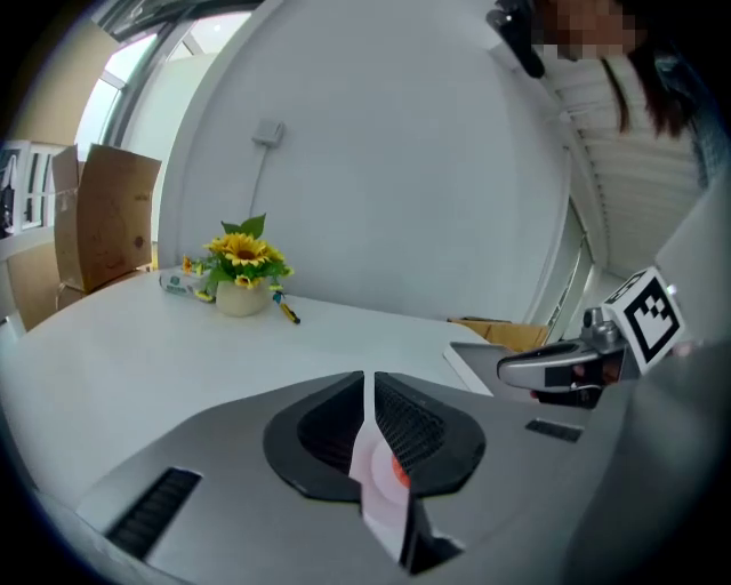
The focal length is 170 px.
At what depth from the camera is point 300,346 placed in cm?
29.9

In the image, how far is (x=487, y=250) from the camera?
2.519ft

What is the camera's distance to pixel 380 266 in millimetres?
638

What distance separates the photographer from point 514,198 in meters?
0.718

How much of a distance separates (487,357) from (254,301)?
589mm

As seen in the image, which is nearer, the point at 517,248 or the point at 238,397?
the point at 238,397

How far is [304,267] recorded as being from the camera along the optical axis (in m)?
0.566

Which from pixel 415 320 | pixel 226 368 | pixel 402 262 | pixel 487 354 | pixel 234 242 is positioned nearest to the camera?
pixel 226 368

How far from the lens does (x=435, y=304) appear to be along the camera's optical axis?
775mm

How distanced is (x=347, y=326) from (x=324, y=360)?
0.455 feet

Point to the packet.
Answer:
[181, 285]

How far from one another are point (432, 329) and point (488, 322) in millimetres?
627

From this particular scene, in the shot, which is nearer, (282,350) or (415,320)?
(282,350)

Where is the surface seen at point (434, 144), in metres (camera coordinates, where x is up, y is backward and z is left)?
(0.574, -0.529, -0.264)

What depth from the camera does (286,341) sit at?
299mm

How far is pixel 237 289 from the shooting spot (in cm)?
28.6

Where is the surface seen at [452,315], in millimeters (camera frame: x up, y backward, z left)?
(-133, -836, -445)

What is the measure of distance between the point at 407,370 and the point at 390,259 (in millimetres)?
426
